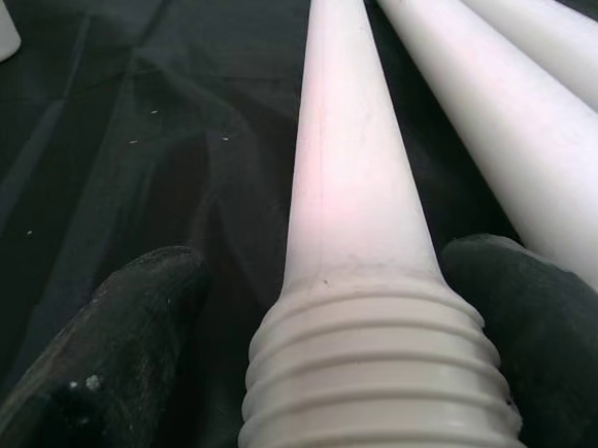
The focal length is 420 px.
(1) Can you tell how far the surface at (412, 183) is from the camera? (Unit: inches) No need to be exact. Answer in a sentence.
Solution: The surface at (412, 183) has a depth from the camera of 4 inches.
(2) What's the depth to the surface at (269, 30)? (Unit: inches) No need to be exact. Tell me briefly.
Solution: The depth of the surface at (269, 30) is 10 inches.
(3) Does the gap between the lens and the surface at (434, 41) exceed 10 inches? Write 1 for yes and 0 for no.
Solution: 0
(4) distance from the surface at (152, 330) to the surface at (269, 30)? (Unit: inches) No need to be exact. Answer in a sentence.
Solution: distance from the surface at (152, 330) to the surface at (269, 30) is roughly 9 inches
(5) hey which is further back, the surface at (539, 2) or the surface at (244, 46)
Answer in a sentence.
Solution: Between the surface at (539, 2) and the surface at (244, 46), the one lying at greater depth is the surface at (244, 46).
